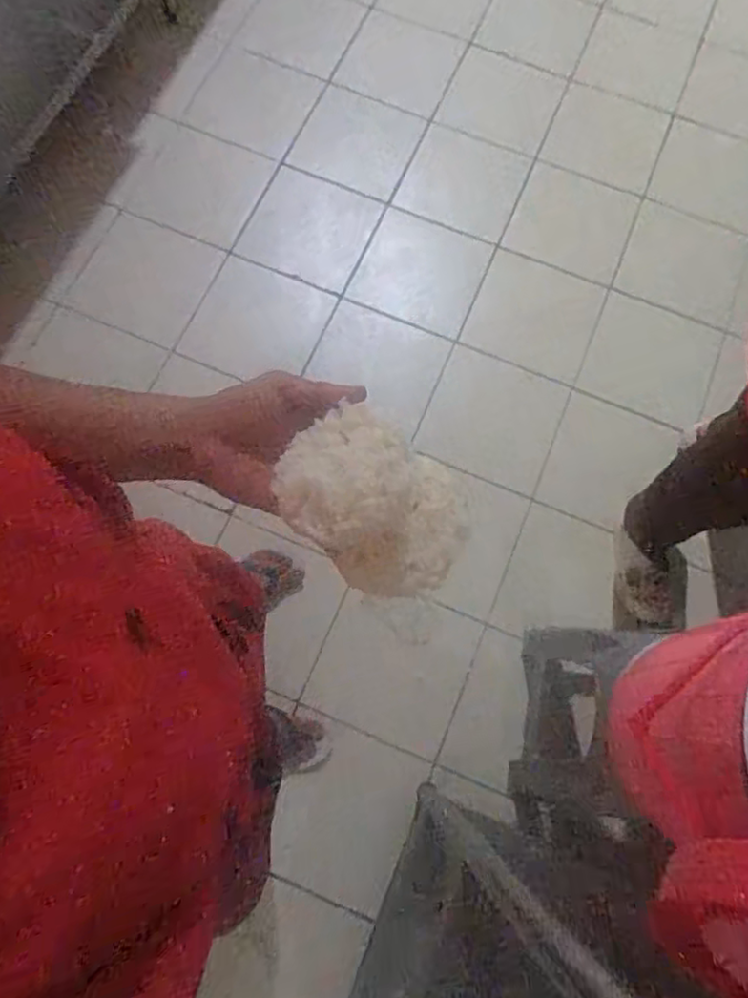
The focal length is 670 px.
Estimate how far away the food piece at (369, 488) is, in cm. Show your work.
Opposite edges: (298, 433), (447, 575)
True size: about 13.8 cm
Apparent size = sqrt((447 - 298)^2 + (575 - 433)^2) = 206 px
Distance = focal length * true size / apparent size = 670 * 13.8 / 206 = 44.9 cm
